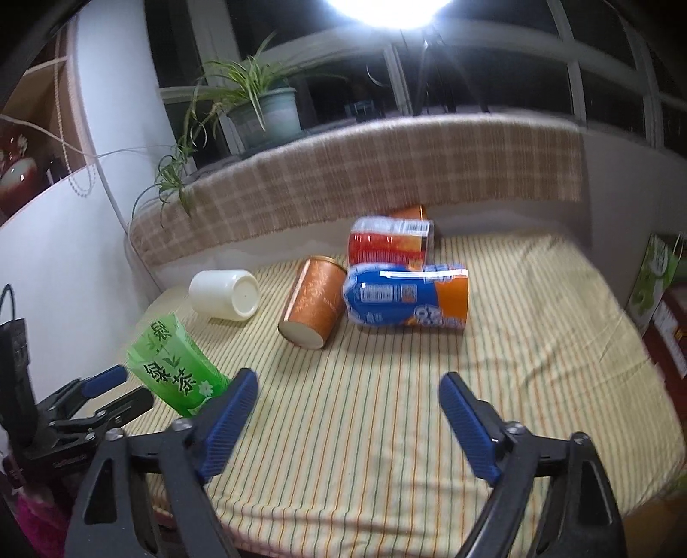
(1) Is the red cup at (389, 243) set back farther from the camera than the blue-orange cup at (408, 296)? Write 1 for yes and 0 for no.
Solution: 1
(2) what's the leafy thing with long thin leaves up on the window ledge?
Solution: a potted plant
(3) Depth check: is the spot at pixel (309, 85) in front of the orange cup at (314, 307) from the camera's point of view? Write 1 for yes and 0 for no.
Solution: 0
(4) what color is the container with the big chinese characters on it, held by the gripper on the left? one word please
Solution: green
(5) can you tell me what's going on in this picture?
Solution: robot gripper arms reach over a table with a striped cloth, where several cups and containers are lying around near a window at night.
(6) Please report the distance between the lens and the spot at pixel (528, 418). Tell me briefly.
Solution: Looking through the camera, the spot at pixel (528, 418) is about 6.4 inches away.
